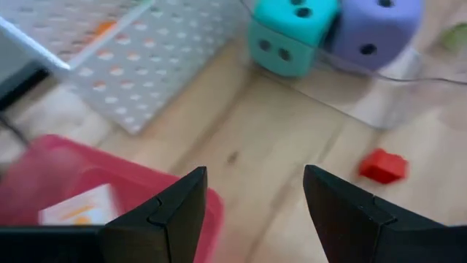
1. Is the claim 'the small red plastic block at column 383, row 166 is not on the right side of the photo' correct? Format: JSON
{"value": "no"}
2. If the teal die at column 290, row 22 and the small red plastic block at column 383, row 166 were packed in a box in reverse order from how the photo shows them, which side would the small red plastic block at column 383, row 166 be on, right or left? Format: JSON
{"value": "left"}
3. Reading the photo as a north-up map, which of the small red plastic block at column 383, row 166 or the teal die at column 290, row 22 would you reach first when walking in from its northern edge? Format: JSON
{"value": "the teal die"}
